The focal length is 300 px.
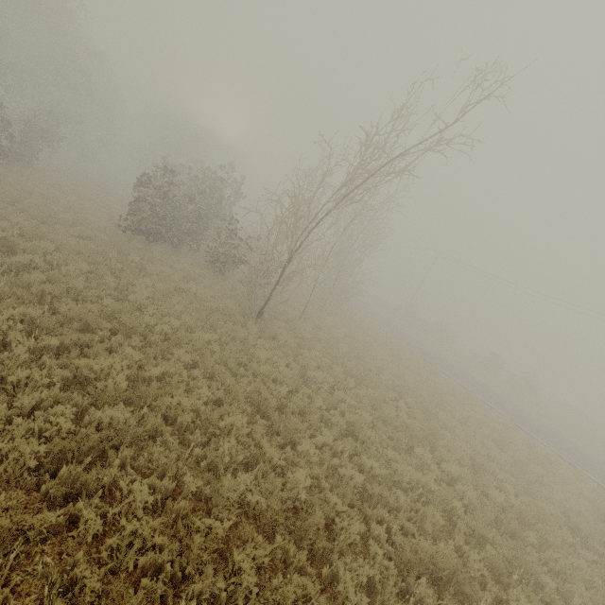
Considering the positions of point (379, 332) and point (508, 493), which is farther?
point (379, 332)

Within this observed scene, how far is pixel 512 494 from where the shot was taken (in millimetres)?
10281

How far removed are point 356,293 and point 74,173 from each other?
33838mm

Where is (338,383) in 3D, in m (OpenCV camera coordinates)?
(1.44, 3.20, 11.97)

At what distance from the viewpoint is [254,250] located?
1505cm

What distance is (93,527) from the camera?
148 inches

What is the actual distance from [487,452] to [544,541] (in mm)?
4054

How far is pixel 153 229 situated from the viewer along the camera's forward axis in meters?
18.4

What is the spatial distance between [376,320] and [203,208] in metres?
22.3

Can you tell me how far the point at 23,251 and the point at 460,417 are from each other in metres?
19.4

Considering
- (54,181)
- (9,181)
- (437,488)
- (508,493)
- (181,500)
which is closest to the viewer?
(181,500)

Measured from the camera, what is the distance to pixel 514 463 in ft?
42.2

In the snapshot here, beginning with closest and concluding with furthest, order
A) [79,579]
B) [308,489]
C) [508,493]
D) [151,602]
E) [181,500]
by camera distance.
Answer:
[79,579] < [151,602] < [181,500] < [308,489] < [508,493]

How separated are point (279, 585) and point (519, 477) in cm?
1128

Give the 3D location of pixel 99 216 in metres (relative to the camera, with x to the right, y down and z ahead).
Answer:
(-12.89, -5.44, 19.23)

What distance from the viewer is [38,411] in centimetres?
508

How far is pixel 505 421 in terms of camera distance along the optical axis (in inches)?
699

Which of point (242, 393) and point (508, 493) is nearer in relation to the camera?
point (242, 393)

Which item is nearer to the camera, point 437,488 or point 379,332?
point 437,488
